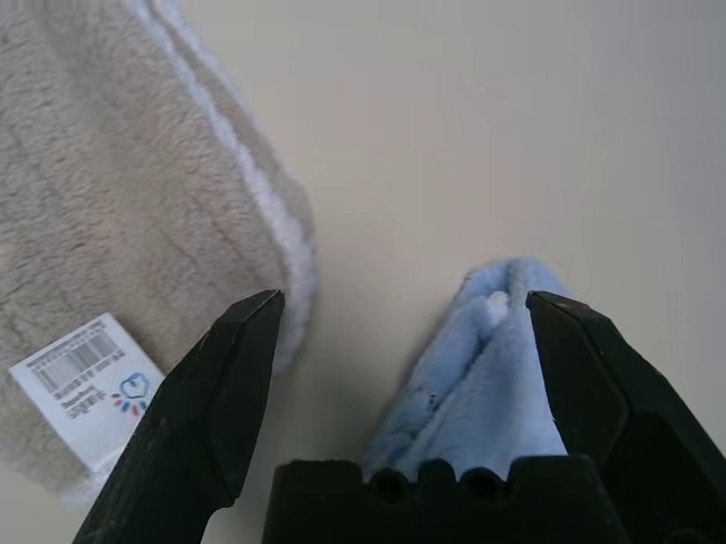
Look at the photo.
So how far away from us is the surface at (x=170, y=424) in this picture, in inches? Close to 3.0 inches.
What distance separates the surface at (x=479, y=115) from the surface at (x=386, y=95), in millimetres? Looks like 67 millimetres.
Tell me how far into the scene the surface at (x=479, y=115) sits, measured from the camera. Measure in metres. It's roughly 0.264 metres from the lens.
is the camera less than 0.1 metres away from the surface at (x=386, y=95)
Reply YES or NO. NO
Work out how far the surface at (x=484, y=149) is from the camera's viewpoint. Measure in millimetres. The surface at (x=484, y=149) sits about 261 millimetres away.
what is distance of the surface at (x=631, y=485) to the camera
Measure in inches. Maybe 3.0 inches.
